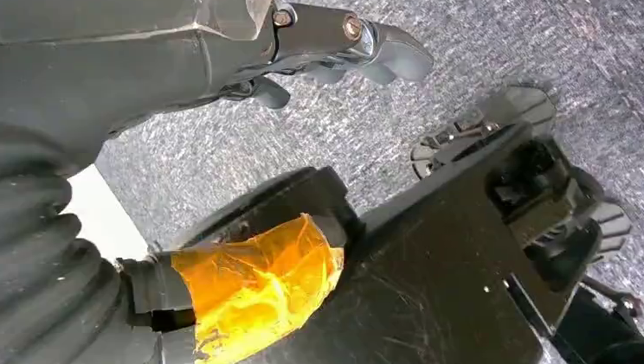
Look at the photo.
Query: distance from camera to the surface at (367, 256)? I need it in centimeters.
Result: It's roughly 14.5 centimeters from the lens.
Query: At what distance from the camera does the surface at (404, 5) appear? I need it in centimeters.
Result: 54.0 centimeters, roughly.
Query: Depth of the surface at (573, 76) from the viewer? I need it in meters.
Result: Estimated at 0.468 meters.
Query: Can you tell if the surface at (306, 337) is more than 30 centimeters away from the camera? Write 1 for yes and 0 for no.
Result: 0
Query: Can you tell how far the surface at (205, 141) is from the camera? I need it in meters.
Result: About 0.837 meters from the camera.
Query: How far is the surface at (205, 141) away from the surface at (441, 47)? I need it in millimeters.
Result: Estimated: 536 millimeters.
